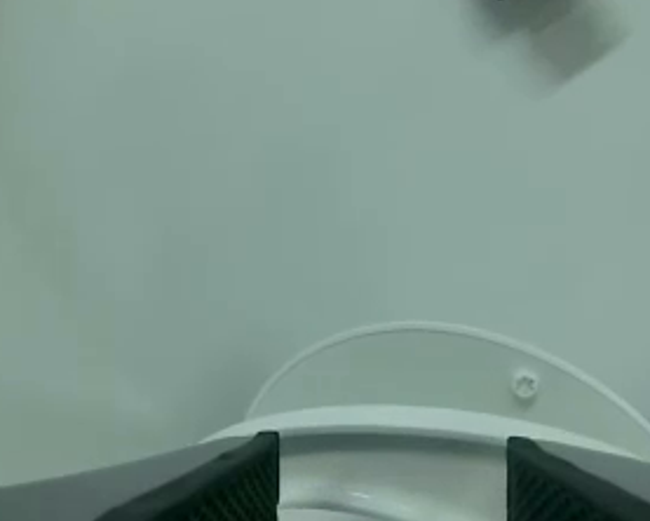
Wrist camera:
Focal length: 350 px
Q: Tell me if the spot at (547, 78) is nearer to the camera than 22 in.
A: Yes
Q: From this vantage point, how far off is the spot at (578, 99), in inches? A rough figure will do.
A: Approximately 15 in
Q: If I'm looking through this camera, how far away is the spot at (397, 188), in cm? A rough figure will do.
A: Approximately 50 cm
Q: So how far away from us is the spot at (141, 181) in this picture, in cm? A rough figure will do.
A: Approximately 64 cm
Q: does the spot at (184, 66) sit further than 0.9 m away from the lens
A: No
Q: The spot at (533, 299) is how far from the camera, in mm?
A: Approximately 470 mm
